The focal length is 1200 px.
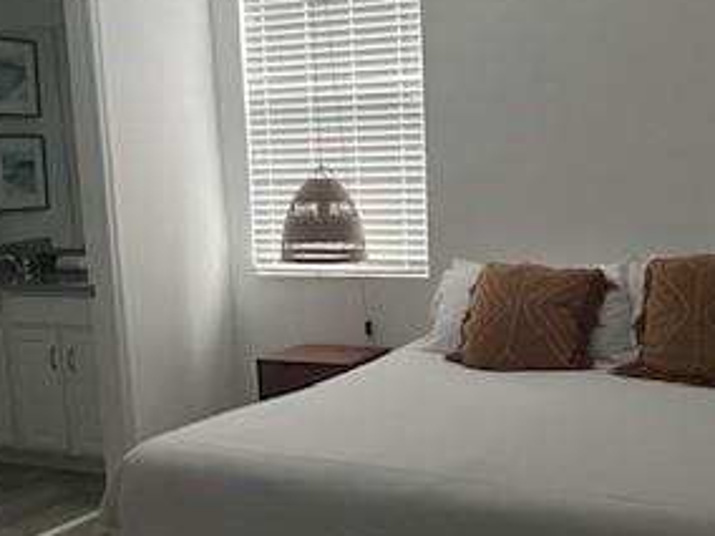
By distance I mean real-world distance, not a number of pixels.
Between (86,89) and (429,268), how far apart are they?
1.51 meters

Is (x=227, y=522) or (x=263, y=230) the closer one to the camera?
(x=227, y=522)

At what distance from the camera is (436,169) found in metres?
4.90

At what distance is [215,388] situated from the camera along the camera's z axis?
540 centimetres

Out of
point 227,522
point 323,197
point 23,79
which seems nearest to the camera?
point 227,522

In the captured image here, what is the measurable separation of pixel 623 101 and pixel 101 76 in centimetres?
197

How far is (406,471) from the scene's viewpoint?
287 cm

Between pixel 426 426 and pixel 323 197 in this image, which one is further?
pixel 323 197

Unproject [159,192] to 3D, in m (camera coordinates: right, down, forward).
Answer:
(-0.82, -0.31, 5.05)

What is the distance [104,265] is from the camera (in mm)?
4813

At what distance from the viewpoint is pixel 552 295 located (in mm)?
4133

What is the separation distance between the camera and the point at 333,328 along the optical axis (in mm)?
5249

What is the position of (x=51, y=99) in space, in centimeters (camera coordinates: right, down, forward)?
(-152, -83, 613)

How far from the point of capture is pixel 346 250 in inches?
186

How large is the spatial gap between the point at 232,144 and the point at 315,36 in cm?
61

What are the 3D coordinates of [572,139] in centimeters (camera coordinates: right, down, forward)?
(81, -48, 460)

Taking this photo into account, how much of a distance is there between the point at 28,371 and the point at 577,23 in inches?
111

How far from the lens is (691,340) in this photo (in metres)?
3.79

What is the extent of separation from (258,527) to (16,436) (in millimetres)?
2890

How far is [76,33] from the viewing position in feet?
15.4

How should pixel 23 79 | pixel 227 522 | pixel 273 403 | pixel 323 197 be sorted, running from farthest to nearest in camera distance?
pixel 23 79 → pixel 323 197 → pixel 273 403 → pixel 227 522

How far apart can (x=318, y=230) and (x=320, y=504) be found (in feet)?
6.43

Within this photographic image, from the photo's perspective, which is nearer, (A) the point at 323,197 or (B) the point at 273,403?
(B) the point at 273,403
